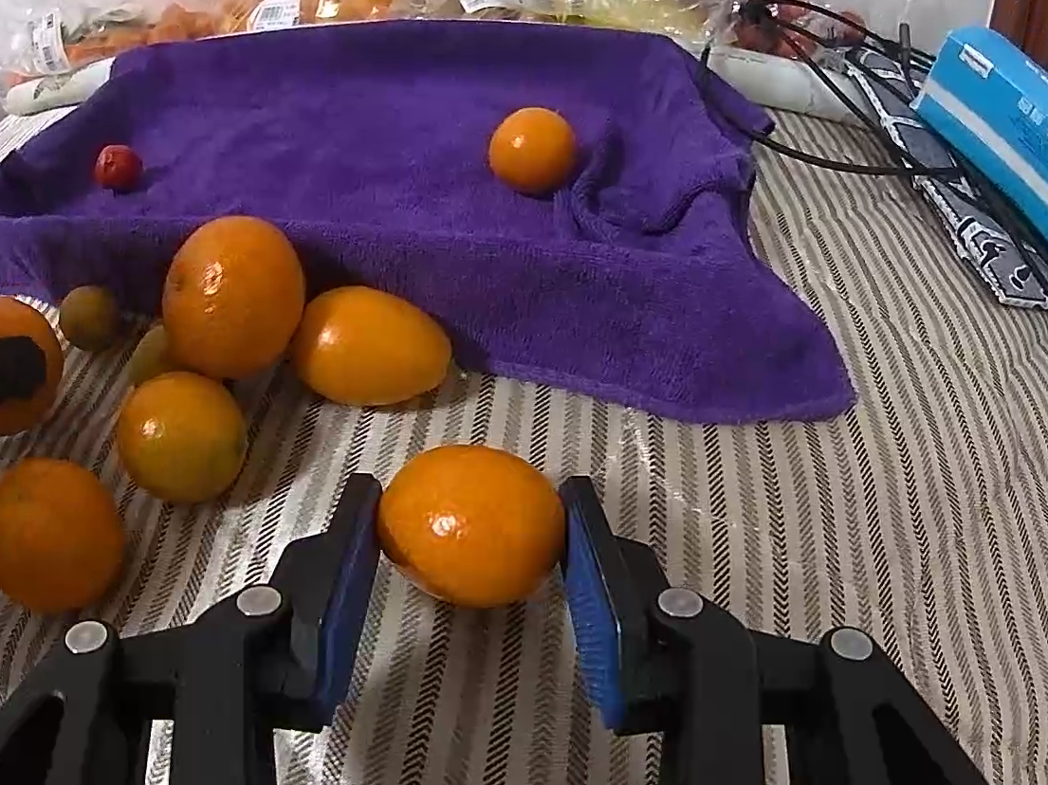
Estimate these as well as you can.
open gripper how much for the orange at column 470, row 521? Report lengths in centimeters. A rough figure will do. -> I'd estimate 3cm.
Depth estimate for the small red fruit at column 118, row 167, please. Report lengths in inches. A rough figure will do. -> Looks like 9in.
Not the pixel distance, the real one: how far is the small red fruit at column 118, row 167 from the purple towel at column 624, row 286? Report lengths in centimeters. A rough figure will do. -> ~24cm
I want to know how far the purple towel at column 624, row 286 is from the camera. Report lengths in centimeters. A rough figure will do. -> The purple towel at column 624, row 286 sits about 14cm away.
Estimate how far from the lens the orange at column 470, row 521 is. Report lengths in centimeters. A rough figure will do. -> About 10cm.
